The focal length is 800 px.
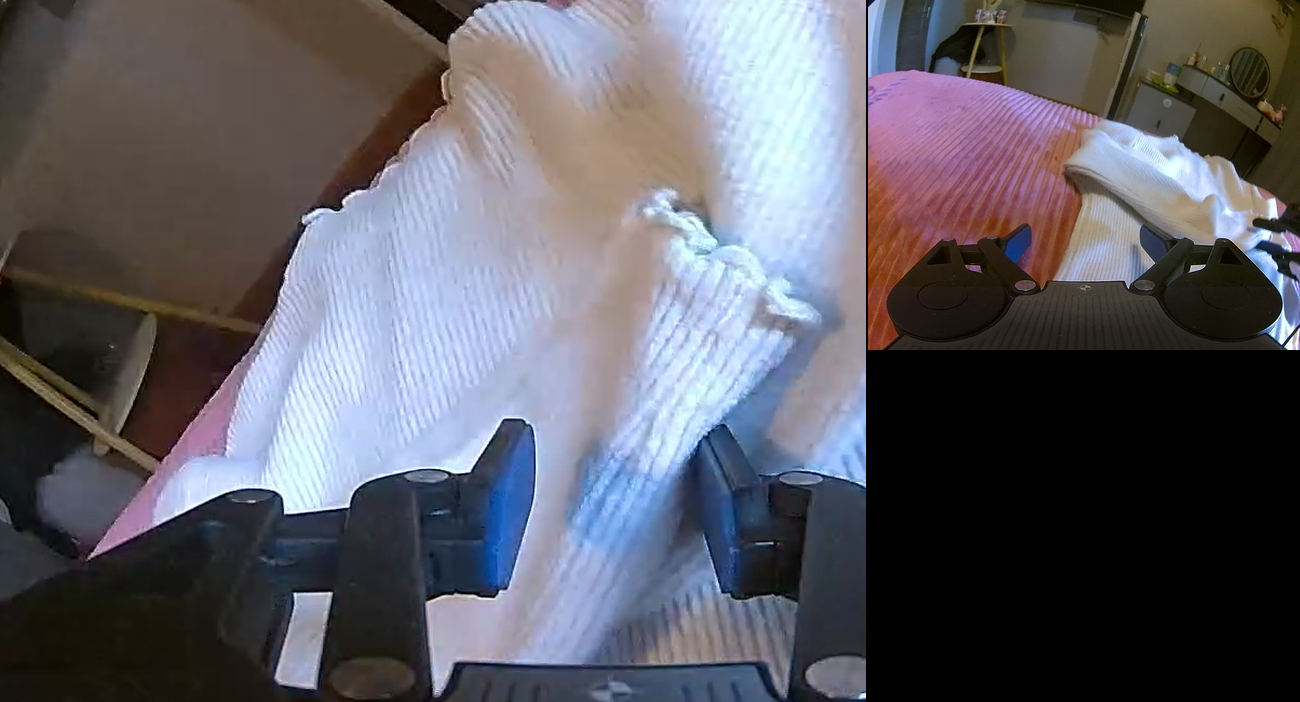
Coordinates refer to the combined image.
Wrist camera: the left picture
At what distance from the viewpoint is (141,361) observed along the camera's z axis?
189.4cm

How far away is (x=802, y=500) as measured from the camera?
9.1cm

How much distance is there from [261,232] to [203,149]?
0.877ft

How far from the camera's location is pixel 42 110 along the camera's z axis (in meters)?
1.66

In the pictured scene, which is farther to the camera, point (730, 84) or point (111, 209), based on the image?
point (111, 209)

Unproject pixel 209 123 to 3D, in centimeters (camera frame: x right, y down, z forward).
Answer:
(-52.8, -49.7, 174.1)

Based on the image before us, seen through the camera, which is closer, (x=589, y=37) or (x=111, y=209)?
(x=589, y=37)

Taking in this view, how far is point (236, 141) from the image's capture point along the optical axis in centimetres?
178.0

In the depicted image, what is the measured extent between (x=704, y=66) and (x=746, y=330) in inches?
2.77

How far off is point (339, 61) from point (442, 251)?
59.77 inches

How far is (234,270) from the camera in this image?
202.7 centimetres

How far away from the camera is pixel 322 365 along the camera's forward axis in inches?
12.27

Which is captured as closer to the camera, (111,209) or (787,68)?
(787,68)

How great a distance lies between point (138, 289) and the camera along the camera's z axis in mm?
2032

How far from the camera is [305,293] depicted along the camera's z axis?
0.35 m

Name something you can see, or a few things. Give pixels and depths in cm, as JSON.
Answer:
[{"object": "frilled sleeve cuff", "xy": [708, 280], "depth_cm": 13.0}]

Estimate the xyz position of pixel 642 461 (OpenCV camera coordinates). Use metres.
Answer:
(0.033, 0.018, 0.127)

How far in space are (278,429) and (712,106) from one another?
8.44 inches
